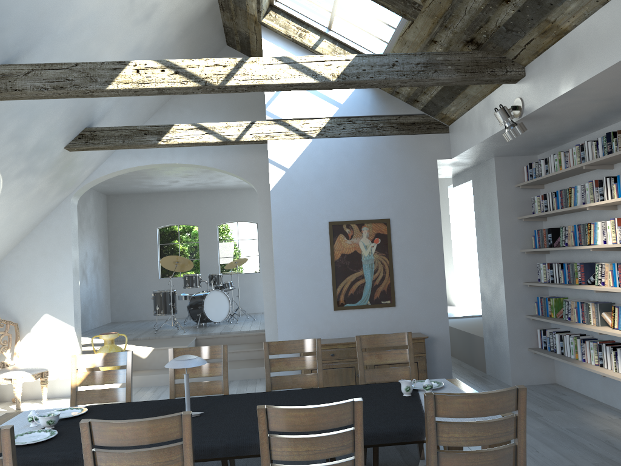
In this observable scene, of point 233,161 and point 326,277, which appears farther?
point 233,161

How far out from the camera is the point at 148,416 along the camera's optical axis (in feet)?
10.7

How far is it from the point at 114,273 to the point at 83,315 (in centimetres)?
198

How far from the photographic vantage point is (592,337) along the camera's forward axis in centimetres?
566

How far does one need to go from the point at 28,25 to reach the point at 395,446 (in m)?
4.04

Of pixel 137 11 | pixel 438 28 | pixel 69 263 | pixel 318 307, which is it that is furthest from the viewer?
pixel 69 263

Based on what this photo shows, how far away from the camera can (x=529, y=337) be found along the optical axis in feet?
21.2

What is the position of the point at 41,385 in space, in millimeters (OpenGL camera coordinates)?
(-3438, -1950, -6875)

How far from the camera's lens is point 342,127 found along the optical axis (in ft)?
21.2

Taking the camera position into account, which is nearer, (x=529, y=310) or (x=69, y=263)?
(x=529, y=310)

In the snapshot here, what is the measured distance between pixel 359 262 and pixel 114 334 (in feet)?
12.5

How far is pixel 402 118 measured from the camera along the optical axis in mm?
6533

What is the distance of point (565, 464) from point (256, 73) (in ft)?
12.7

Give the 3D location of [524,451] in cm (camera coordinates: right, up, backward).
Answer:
(97, -99, -244)

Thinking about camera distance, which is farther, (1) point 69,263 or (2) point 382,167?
(1) point 69,263

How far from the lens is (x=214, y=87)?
441 cm

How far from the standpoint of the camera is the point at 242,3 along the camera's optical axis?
6.15 metres

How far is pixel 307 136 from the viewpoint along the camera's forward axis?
6.43 metres

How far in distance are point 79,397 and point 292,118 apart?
382 cm

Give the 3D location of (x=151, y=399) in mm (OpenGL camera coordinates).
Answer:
(-2012, -2112, -6825)

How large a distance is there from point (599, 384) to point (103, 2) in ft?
19.9

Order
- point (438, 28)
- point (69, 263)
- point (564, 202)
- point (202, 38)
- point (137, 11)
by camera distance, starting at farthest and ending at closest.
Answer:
point (69, 263) → point (202, 38) → point (564, 202) → point (137, 11) → point (438, 28)

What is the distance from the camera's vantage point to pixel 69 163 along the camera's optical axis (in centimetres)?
664
